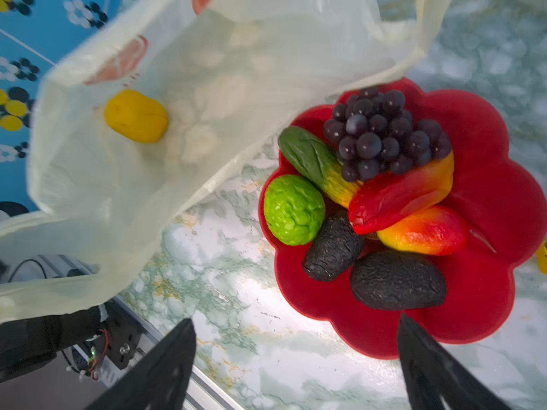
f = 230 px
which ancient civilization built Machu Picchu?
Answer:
The Inca
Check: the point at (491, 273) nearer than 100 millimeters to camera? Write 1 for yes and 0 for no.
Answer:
0
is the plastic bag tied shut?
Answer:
No, the bag is open.
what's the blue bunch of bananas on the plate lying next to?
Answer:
There are no blue bananas there; the bunch on the plate is dark purple grapes.
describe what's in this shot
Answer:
A red scalloped plate of fake-looking fruit and vegetables sits on a green-and-white marbled surface, beside an open translucent bag with a yellow item in it.
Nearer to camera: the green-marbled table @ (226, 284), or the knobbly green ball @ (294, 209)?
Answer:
The knobbly green ball.
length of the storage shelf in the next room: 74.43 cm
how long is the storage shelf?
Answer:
The storage shelf is 74.43 cm long.
